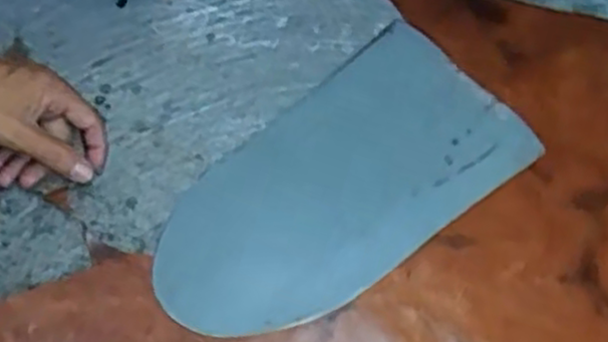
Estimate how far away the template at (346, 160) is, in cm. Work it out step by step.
Endpoints: (174, 323), (474, 81)
Physical size ≈ 30.1 cm
Size in pixels = √((474 − 174)² + (323 − 81)²) = 385 px
Focal length ≈ 740 px
Depth = focal length × physical size / size in pixels = 740 × 30.1 / 385 = 57.9 cm
